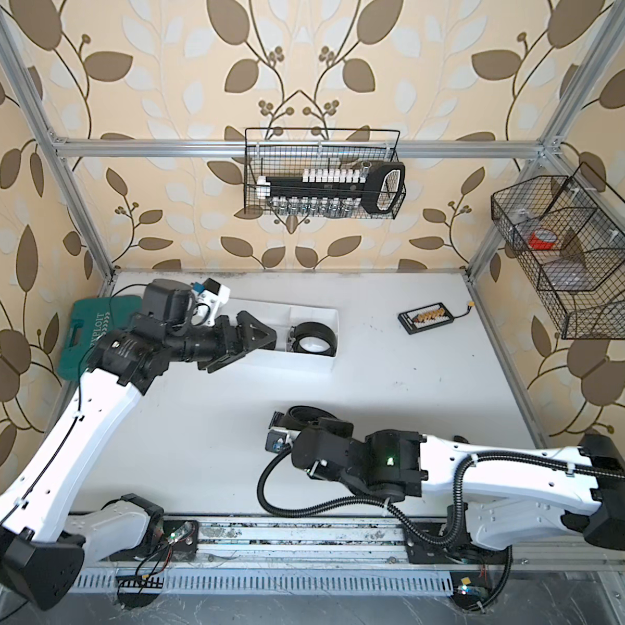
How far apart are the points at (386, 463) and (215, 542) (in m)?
0.46
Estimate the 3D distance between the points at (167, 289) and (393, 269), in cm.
93.5
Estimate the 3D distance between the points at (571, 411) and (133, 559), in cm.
98.9
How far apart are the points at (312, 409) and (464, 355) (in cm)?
48.4
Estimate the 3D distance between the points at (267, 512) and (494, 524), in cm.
36.2
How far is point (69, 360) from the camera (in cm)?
98.0
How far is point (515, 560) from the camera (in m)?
0.74
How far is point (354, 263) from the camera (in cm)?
124.3
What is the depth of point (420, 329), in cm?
107.6
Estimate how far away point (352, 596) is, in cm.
70.2
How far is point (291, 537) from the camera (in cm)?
76.3
